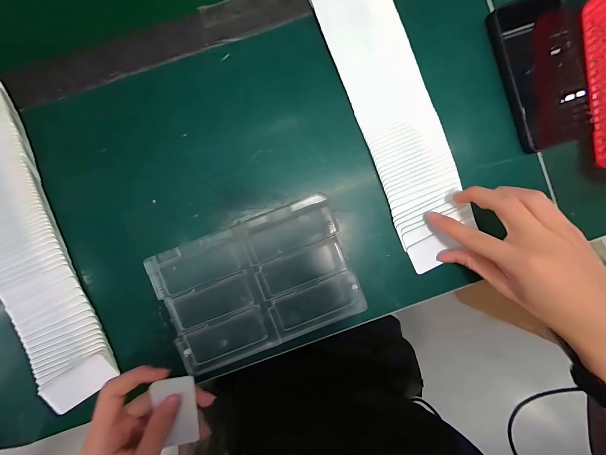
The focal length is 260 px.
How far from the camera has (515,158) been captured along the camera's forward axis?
30.4 cm

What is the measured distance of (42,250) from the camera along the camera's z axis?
0.894 feet

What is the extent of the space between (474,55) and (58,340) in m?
0.55

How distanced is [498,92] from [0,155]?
54.0cm

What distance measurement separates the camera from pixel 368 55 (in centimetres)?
29.1

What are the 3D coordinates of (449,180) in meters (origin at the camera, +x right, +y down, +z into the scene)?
(0.160, -0.051, 0.289)

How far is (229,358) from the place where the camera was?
0.939 ft

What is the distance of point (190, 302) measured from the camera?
0.908ft

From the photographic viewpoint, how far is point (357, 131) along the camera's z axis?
29.2 cm

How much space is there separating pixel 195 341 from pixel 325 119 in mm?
278

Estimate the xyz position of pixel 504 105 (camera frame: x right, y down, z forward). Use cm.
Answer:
(22.8, -13.8, 30.0)

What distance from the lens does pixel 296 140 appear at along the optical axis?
0.29 m

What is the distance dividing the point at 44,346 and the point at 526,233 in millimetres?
479

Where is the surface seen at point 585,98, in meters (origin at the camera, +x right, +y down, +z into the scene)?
(0.320, -0.147, 0.300)

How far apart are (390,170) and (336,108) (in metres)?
0.09

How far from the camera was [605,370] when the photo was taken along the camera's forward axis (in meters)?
0.22

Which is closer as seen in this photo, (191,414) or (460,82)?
(191,414)

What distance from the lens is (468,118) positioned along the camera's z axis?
308mm

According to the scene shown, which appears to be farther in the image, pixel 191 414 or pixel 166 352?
pixel 166 352

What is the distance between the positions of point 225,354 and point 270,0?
39.2cm
